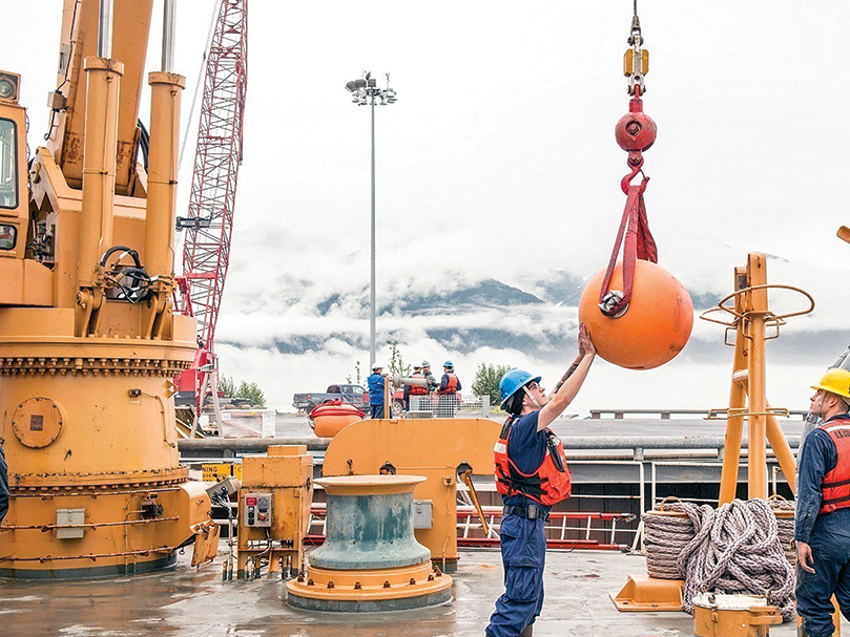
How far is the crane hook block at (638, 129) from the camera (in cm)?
598.0
